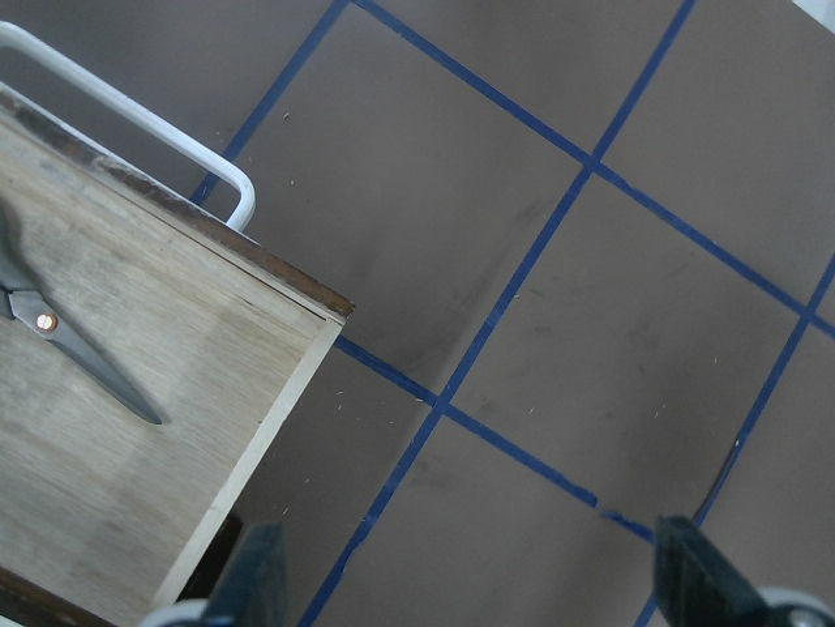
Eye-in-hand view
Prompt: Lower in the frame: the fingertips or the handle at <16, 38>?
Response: The fingertips

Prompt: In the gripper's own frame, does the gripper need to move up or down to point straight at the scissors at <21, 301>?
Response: Up

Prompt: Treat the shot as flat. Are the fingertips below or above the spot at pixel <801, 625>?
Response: Above

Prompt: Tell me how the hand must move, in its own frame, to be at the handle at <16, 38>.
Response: Left: 216 mm, up: 181 mm, forward: 158 mm

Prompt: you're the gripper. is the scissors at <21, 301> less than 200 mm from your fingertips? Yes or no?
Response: No

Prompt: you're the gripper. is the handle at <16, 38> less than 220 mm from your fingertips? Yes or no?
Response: No

